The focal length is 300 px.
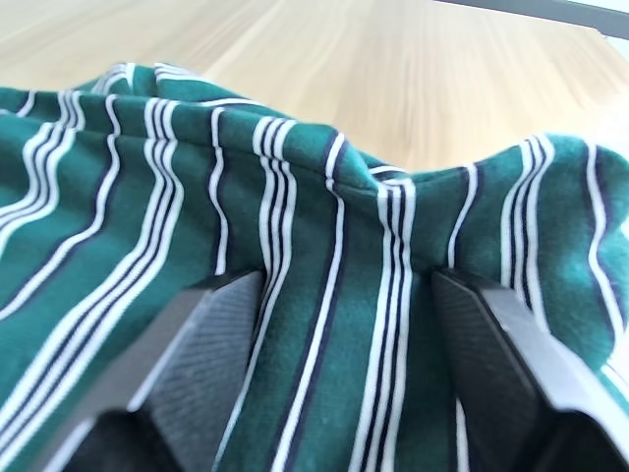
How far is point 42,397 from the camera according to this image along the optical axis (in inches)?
2.89

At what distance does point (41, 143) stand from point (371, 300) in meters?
0.137

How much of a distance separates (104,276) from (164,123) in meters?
0.060

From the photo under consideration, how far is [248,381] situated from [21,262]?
82mm

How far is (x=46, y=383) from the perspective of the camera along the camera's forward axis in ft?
0.246

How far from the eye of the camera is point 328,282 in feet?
0.307

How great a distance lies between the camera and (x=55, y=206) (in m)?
0.109

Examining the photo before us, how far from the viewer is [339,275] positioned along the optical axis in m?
0.095

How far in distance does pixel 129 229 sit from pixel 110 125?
1.88 inches

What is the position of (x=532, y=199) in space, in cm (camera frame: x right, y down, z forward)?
(6.0, -1.5, 8.4)

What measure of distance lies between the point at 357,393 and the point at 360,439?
10mm

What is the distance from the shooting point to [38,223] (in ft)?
0.338

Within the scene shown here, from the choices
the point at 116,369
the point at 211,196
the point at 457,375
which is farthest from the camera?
the point at 211,196

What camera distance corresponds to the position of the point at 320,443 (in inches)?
2.91

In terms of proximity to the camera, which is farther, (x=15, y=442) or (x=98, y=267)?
(x=98, y=267)

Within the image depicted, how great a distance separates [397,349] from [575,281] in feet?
0.163

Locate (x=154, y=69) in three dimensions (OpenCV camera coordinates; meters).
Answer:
(-0.076, -0.084, 0.136)

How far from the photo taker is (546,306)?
3.13 inches

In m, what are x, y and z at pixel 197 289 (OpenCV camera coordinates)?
(-0.029, 0.009, 0.071)

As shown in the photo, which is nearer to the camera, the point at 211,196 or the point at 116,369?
the point at 116,369

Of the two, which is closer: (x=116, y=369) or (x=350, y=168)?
(x=116, y=369)

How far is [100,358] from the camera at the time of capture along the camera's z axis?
0.080m

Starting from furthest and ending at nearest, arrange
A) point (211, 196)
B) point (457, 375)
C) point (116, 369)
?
point (211, 196) → point (457, 375) → point (116, 369)
